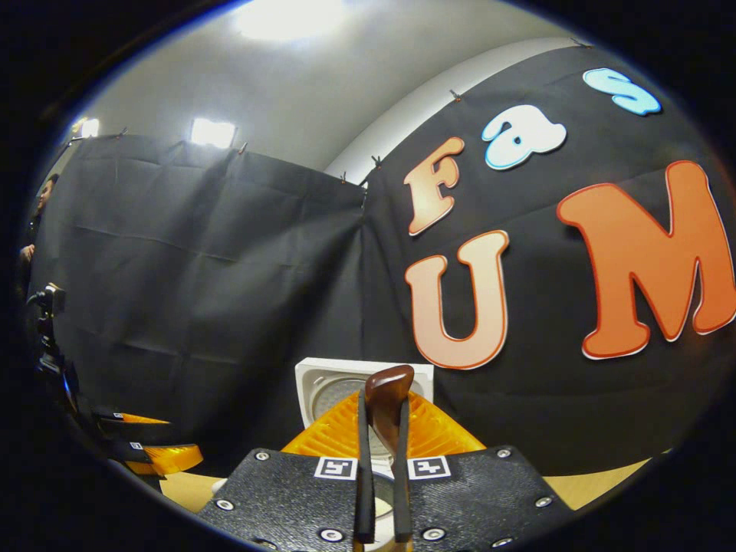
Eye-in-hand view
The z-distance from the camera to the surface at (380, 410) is 11 cm.
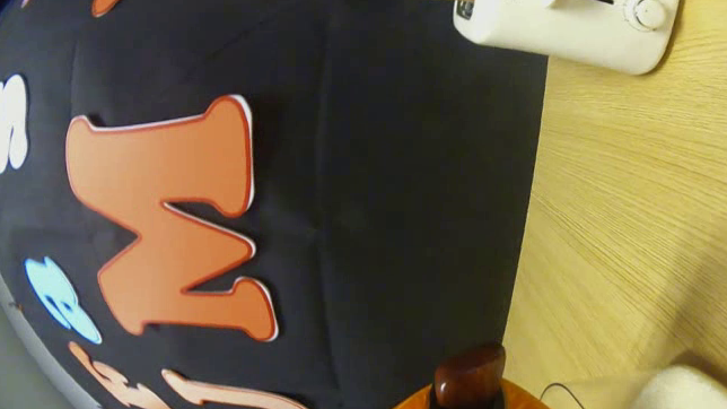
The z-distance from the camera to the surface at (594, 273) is 32 cm.
